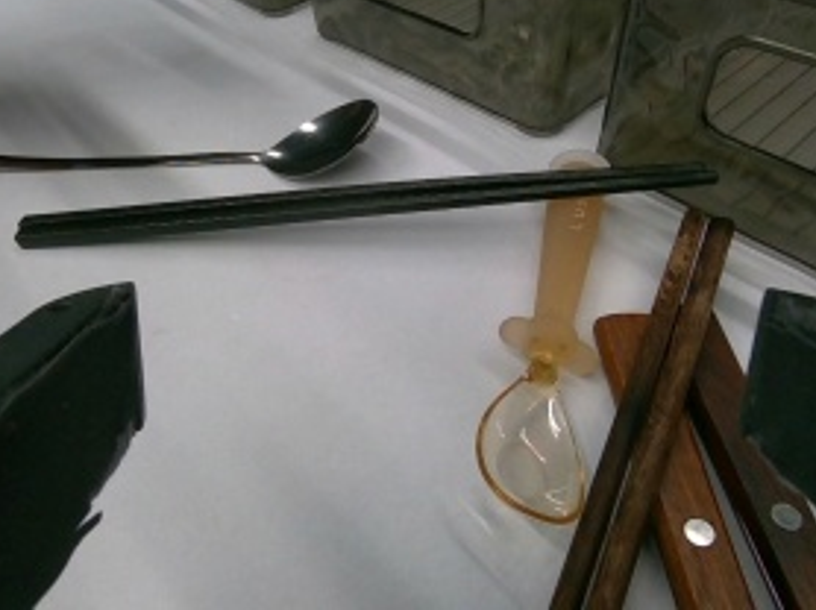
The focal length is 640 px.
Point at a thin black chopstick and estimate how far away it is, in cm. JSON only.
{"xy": [136, 221], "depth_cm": 22.7}
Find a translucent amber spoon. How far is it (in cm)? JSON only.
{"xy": [529, 456], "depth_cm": 15.7}
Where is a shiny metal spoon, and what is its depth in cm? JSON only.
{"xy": [321, 142], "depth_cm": 23.8}
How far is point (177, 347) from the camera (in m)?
0.20
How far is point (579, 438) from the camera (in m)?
0.16
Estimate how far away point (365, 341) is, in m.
0.19
